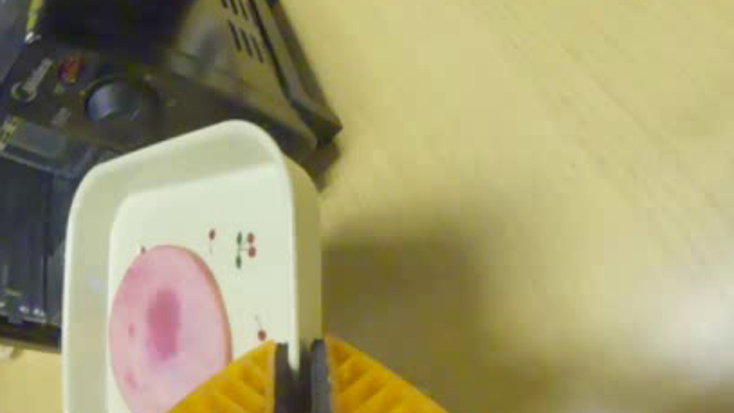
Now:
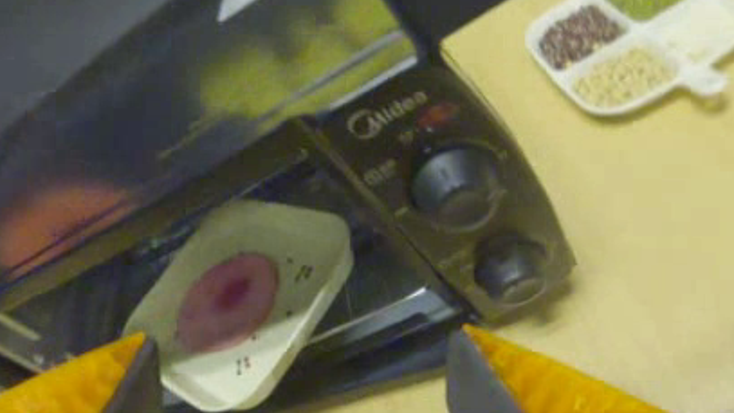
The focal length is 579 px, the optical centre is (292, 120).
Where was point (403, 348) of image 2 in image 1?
hidden
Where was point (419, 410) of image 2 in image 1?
hidden
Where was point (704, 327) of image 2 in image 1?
[446, 180]
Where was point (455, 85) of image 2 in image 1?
[70, 38]
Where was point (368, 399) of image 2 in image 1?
hidden
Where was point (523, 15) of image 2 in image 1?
out of view
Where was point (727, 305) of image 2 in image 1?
[469, 156]
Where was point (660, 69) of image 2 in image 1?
out of view
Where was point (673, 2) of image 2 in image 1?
out of view
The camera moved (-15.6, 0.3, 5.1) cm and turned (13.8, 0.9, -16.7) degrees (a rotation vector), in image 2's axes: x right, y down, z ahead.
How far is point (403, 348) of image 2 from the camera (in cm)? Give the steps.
Same point in image 1: hidden, so can't triangulate
Depth ≈ 29.0 cm
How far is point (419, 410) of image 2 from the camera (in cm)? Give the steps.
Same point in image 1: hidden, so can't triangulate
Depth ≈ 28.3 cm
